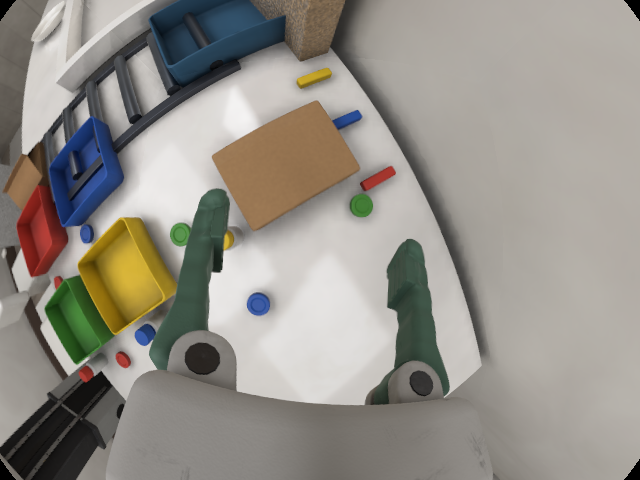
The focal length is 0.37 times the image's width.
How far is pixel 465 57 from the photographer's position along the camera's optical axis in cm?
13.9

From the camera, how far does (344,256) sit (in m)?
0.31

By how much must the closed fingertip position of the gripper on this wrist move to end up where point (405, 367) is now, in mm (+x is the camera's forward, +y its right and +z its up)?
(-73, 30, -44)

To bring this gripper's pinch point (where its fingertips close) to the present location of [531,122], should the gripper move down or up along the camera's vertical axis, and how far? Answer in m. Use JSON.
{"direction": "up", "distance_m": 0.096}

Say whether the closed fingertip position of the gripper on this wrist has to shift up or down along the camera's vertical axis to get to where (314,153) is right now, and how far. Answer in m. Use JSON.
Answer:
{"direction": "up", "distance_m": 0.092}

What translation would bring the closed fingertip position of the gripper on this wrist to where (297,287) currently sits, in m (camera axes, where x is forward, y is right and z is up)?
(0.164, -0.026, -0.065)

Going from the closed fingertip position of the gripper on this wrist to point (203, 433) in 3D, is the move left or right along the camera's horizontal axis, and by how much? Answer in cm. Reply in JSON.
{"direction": "left", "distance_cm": 1.7}

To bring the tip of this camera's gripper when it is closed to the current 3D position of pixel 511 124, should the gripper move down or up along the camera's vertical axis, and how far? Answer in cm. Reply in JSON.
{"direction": "up", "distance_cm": 10.1}

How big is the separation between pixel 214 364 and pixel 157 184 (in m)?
0.31

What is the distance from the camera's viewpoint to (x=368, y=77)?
0.29 metres

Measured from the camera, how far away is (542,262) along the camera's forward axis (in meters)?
0.18

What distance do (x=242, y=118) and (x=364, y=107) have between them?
17.1 cm

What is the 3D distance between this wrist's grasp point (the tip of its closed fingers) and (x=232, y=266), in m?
0.19

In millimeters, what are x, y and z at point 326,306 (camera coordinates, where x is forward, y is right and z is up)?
(308, 9, -90)

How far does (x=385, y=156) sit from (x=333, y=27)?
7.82 inches

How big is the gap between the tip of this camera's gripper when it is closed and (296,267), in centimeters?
16.8

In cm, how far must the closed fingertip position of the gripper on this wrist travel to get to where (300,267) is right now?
16.8

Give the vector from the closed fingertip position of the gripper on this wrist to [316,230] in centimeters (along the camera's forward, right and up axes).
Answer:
(16.2, -0.2, 0.9)

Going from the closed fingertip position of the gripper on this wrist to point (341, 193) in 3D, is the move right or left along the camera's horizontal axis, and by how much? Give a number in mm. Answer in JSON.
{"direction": "right", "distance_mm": 31}

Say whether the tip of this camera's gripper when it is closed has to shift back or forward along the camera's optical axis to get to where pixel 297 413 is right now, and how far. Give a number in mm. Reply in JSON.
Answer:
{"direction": "back", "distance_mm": 100}
